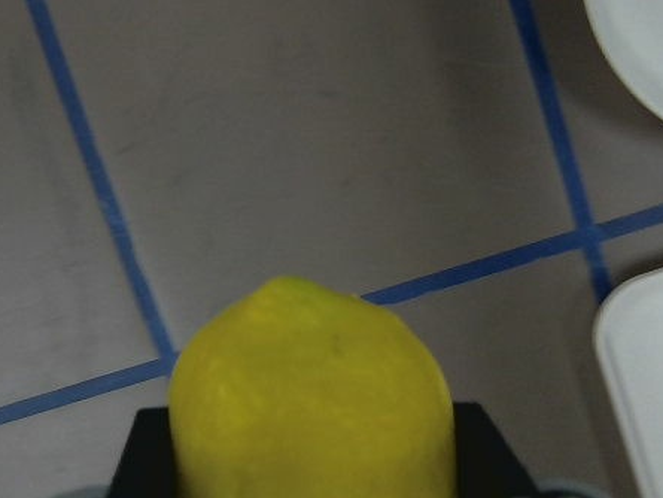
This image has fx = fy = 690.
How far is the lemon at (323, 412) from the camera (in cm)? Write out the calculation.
True span ≈ 5.8 cm
Opposite edges: (170, 412), (452, 412)
Apparent span = 452 − 170 = 282 px
Distance from the camera = focal length × true span ÷ apparent span = 690 × 5.8 ÷ 282 = 14.2 cm
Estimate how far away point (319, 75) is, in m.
0.36
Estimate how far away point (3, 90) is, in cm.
36.8
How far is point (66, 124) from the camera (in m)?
0.37
